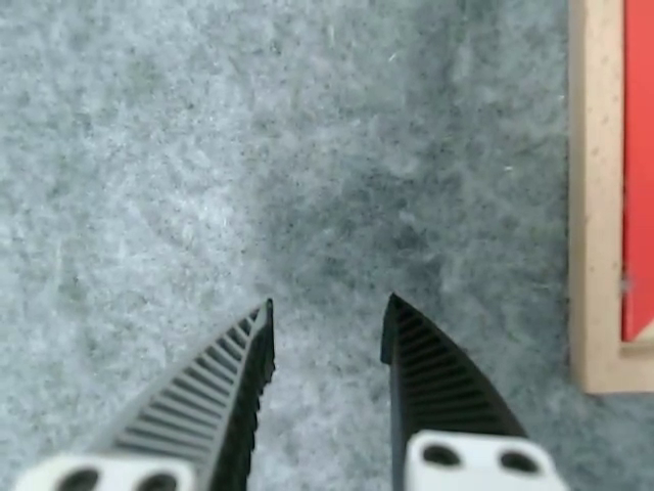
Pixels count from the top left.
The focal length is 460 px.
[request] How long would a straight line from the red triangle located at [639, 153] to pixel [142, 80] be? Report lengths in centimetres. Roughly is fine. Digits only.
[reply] 14
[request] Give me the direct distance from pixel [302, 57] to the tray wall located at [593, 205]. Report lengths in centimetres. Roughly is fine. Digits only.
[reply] 9
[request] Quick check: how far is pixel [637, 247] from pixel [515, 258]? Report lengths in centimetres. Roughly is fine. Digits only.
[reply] 3
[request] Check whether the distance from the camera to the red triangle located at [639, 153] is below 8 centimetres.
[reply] No.
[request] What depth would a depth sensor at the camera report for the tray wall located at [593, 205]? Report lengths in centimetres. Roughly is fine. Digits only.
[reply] 12
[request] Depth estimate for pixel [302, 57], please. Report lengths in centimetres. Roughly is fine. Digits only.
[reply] 13
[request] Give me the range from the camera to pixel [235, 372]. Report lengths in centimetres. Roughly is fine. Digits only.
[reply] 10
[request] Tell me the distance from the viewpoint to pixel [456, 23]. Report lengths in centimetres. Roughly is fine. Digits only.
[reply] 13
